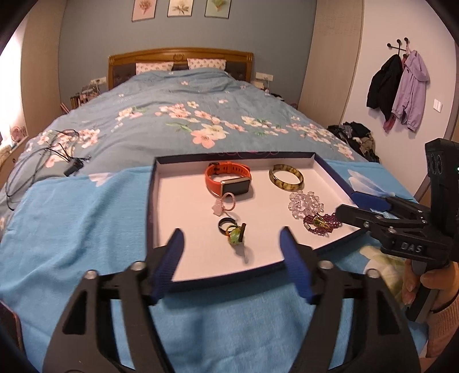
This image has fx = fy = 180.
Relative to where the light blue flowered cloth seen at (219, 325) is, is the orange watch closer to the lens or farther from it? farther
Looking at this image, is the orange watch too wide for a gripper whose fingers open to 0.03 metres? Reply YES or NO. YES
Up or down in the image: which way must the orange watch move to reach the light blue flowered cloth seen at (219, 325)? down
